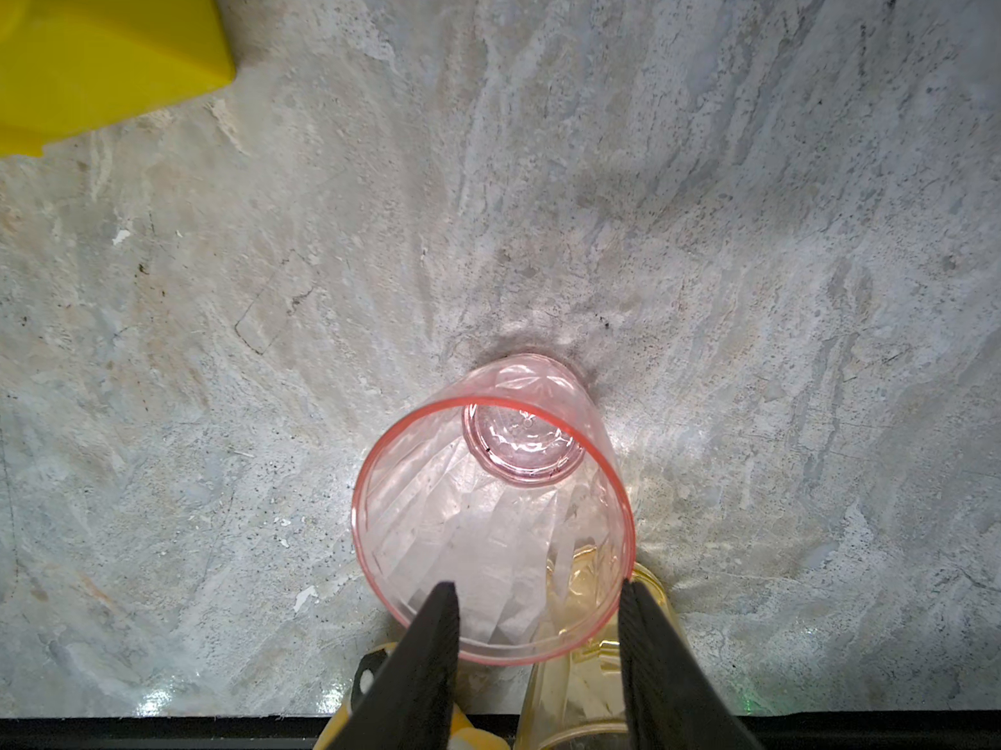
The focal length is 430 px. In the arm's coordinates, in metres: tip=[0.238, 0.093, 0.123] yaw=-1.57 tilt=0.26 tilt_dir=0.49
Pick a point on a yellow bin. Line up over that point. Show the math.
Yellow bin: pixel (34, 62)
Where the gripper would land: (562, 408)
Gap right in the picture ≈ -0.161 m
Gap up in the picture ≈ 0.124 m
Picture right, in the arm's axes = (cos(yaw), sin(yaw)) = (cos(-1.57), sin(-1.57)) = (0.001, -1.000)
Picture up, in the arm's axes = (-sin(yaw), cos(yaw)) = (1.000, 0.001)
Move = gap right × picture right + gap up × picture up = -0.161 × (0.001, -1.000) + 0.124 × (1.000, 0.001) = (0.124, 0.161) m
Target = tip + move = (0.238, 0.093) + (0.124, 0.161) = (0.362, 0.254) m
Length of the move = √(0.124² + 0.161²) = 0.203 m
Lined up before the move (within 0.02 m)? 0.203 ≥ 0.02, so no
